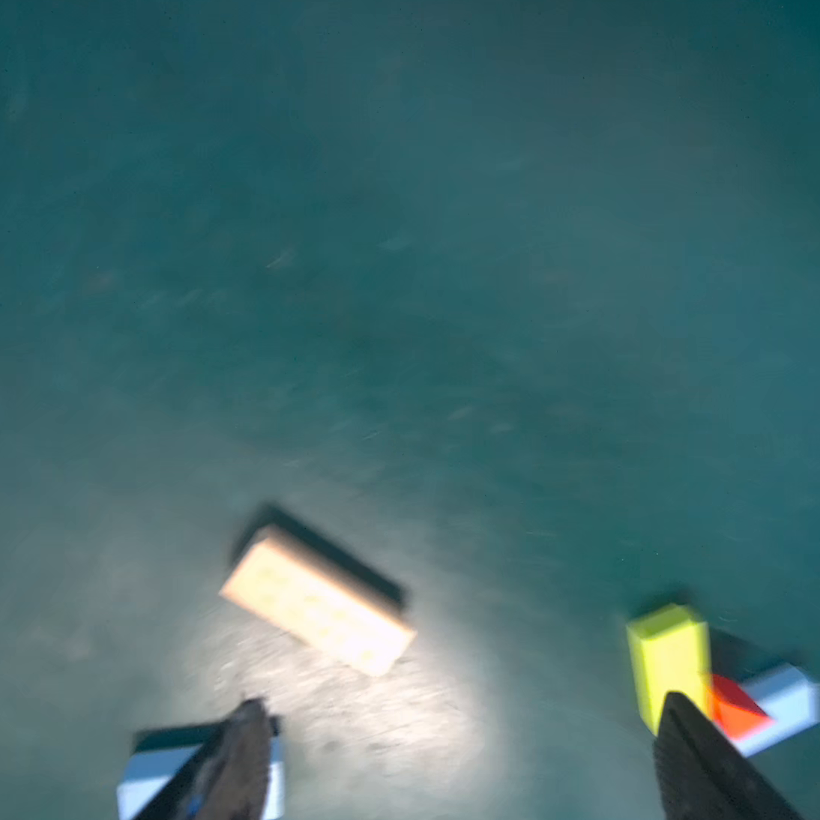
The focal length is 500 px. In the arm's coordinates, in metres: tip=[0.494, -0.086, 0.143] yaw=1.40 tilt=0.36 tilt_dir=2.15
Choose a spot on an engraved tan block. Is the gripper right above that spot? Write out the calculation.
Engraved tan block: at (285, 581)
Spot straight below the gripper: (388, 456)
Offset right in the picture ~ -0.044 m
Offset up in the picture ~ -0.042 m
Picture right, in the arm's axes = (cos(yaw), sin(yaw)) = (cos(1.40), sin(1.40)) = (0.170, 0.985)
Picture up, in the arm's axes = (-sin(yaw), cos(yaw)) = (-0.985, 0.170)
Move = offset right * picture right + offset up * picture up = -0.044 * (0.170, 0.985) + (-0.042) * (-0.985, 0.170) = (0.034, -0.050) m
Target = tip + move = (0.494, -0.086) + (0.034, -0.050) = (0.528, -0.136) m
Length of the move = sqrt(0.034**2 + (-0.050)**2) = 0.060 m
Lined up (within 0.02 m)? 0.060 >= 0.02, so no
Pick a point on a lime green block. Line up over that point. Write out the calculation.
Lime green block: at (669, 634)
Spot straight below the gripper: (388, 456)
Offset right in the picture ~ 0.137 m
Offset up in the picture ~ -0.097 m
Picture right, in the arm's axes = (cos(yaw), sin(yaw)) = (cos(1.40), sin(1.40)) = (0.170, 0.985)
Picture up, in the arm's axes = (-sin(yaw), cos(yaw)) = (-0.985, 0.170)
Move = offset right * picture right + offset up * picture up = 0.137 * (0.170, 0.985) + (-0.097) * (-0.985, 0.170) = (0.119, 0.118) m
Target = tip + move = (0.494, -0.086) + (0.119, 0.118) = (0.613, 0.032) m
Length of the move = sqrt(0.119**2 + 0.118**2) = 0.168 m
Already lined up (within 0.02 m)? 0.168 >= 0.02, so no
